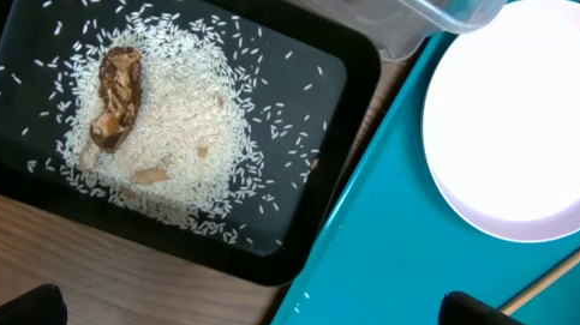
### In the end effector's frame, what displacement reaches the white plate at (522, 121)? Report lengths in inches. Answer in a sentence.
The TCP reaches the white plate at (522, 121) after a tool-frame translation of 8.6 inches right, 1.2 inches down and 8.9 inches forward.

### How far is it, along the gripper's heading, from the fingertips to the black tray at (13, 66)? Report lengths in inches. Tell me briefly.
Around 8.3 inches to go.

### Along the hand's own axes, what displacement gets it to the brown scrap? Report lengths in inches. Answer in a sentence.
Move 3.6 inches left, 0.0 inches up and 7.4 inches forward.

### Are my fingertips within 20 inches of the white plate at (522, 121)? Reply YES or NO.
YES.

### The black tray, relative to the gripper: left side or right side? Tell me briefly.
Left!

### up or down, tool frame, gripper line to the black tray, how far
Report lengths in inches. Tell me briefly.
0.6 inches up.

